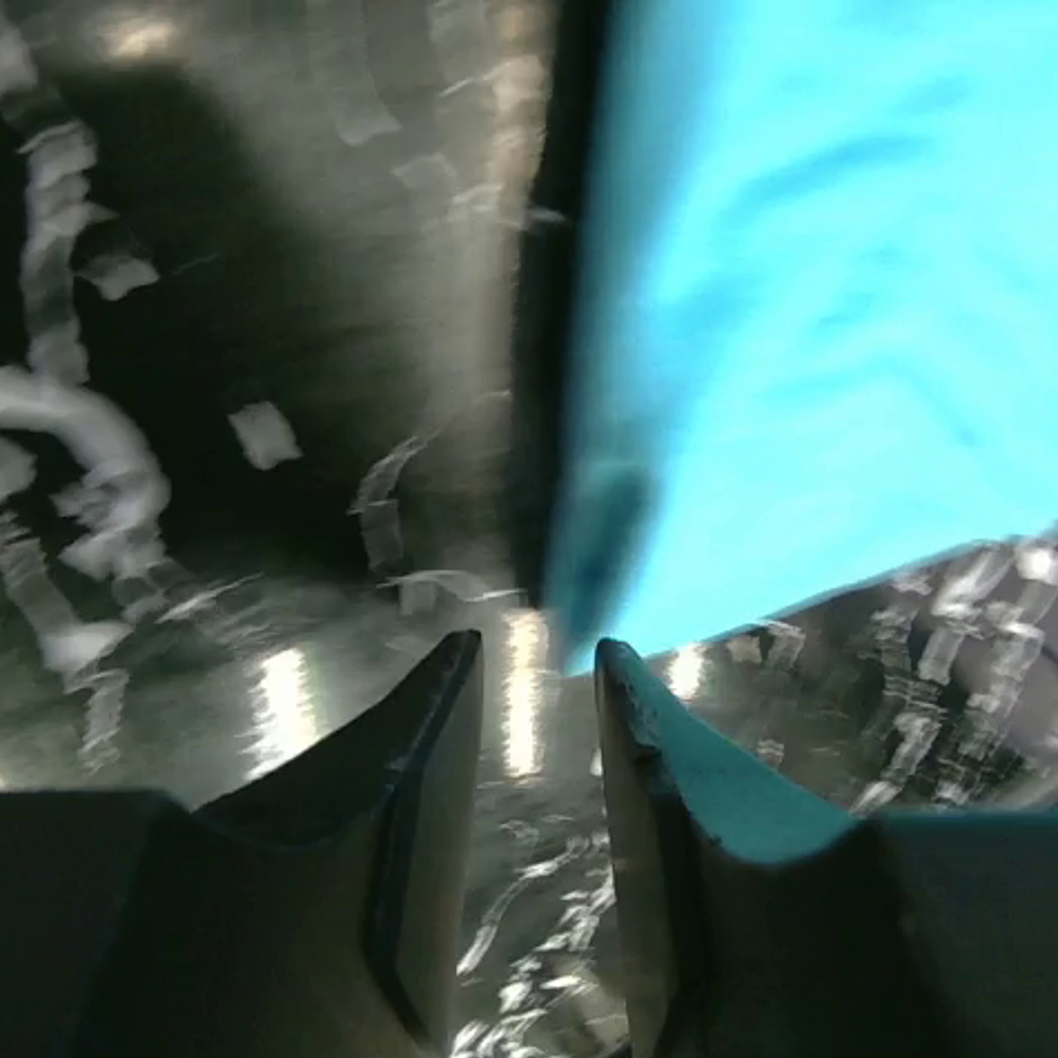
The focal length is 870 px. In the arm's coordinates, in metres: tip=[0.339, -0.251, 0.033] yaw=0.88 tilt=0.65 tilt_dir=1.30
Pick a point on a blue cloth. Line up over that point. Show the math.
Blue cloth: pixel (918, 250)
Going straight down, the gripper lands at: (483, 599)
Offset right in the picture ≈ 0.075 m
Offset up in the picture ≈ 0.060 m
Picture right, in the arm's axes = (cos(yaw), sin(yaw)) = (cos(0.88), sin(0.88)) = (0.637, 0.771)
Picture up, in the arm's axes = (-sin(yaw), cos(yaw)) = (-0.771, 0.637)
Move = offset right × picture right + offset up × picture up = 0.075 × (0.637, 0.771) + 0.060 × (-0.771, 0.637) = (0.002, 0.096) m
New position = tip + move = (0.339, -0.251) + (0.002, 0.096) = (0.341, -0.155) m
Distance to move = √(0.002² + 0.096²) = 0.096 m
Lined up to begin with (within 0.02 m)? 0.096 ≥ 0.02, so no
